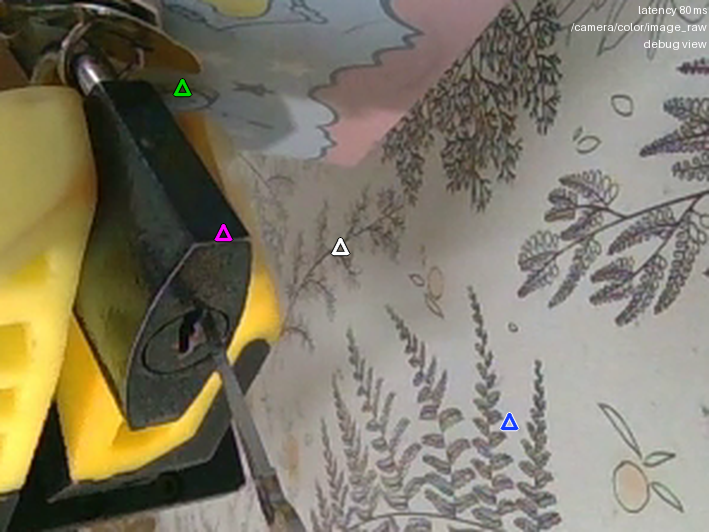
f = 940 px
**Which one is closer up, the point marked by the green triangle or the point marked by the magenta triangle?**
The point marked by the magenta triangle

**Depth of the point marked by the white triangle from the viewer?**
26.3 centimetres

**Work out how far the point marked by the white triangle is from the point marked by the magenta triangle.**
16.6 centimetres

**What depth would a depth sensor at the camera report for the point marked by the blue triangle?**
17.7 centimetres

